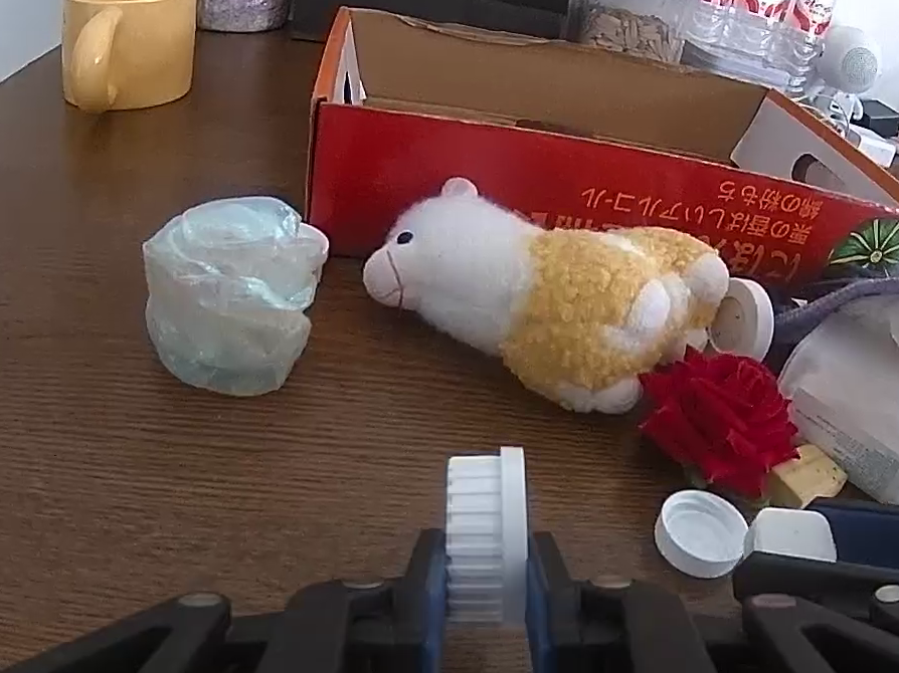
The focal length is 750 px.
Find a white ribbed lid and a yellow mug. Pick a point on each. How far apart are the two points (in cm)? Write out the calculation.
White ribbed lid: at (484, 484), depth: about 14.9 cm
Yellow mug: at (127, 31), depth: about 40.1 cm
Offset in the image plane: about 32.6 cm
Depth offset = 40.1 - 14.9 = 25.2 cm
Total distance = sqrt(offset in the image plane^2 + depth offset^2) = sqrt(32.6^2 + 25.2^2) = 41.2 cm
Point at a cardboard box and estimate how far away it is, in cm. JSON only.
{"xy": [540, 108], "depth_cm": 52.1}
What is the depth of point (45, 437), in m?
0.209
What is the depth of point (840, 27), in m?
0.749
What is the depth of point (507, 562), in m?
0.139
